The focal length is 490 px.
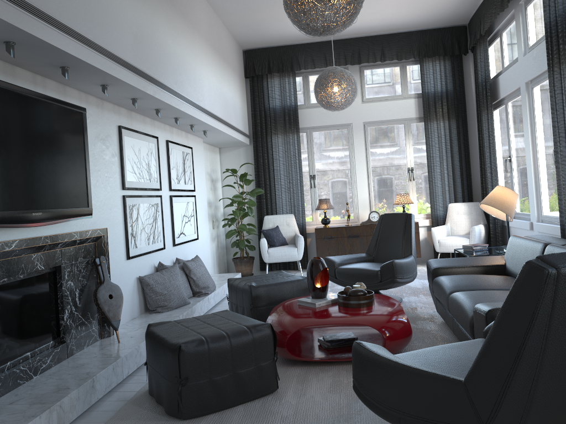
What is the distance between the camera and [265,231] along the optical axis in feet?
22.0

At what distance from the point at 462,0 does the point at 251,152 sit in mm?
3475

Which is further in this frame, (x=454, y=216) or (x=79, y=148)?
(x=454, y=216)

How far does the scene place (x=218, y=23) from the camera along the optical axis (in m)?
5.92

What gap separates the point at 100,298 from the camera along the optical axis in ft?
10.7

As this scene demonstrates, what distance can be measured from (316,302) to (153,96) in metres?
1.96

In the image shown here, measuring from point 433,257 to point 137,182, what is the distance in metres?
4.52

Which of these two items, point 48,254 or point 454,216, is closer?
point 48,254

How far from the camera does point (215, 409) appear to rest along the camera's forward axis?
241cm

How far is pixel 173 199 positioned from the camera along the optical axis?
5.03 m

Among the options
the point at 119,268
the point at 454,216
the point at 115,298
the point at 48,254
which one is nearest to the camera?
the point at 48,254

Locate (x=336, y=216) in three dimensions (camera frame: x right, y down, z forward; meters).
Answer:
(0.79, 0.36, 7.23)

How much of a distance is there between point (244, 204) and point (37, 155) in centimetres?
394

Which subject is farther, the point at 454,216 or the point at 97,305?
the point at 454,216

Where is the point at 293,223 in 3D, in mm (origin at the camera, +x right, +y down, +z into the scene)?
(155, 444, 7027)

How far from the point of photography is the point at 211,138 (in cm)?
630

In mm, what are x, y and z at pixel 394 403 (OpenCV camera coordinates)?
(384, 728, 1689)

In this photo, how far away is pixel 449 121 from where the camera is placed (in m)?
6.88

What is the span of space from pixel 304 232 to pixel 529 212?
2.97 meters

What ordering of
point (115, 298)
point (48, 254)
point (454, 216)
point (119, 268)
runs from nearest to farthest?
point (48, 254) < point (115, 298) < point (119, 268) < point (454, 216)

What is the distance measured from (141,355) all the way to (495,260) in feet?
9.23

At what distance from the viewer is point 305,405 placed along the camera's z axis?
7.95ft

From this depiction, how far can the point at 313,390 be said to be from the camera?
8.53ft
